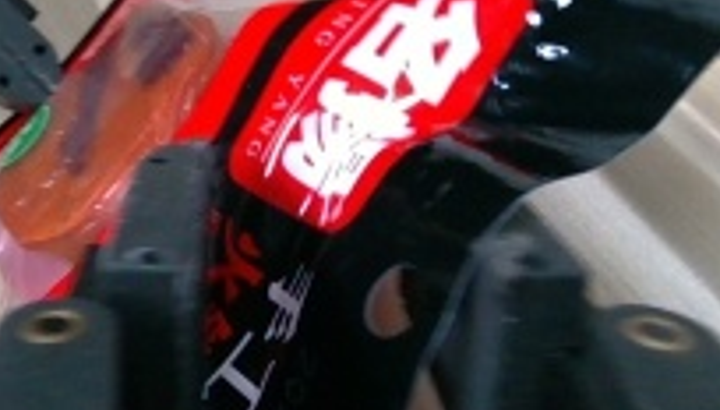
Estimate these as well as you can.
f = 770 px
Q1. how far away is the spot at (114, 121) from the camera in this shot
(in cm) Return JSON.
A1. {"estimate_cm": 13.9}

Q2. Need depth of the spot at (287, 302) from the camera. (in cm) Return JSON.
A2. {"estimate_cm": 8.9}

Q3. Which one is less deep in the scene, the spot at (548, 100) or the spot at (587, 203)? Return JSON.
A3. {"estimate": "spot at (548, 100)"}

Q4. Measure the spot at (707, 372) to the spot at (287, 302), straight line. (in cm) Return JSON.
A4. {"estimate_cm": 4.1}

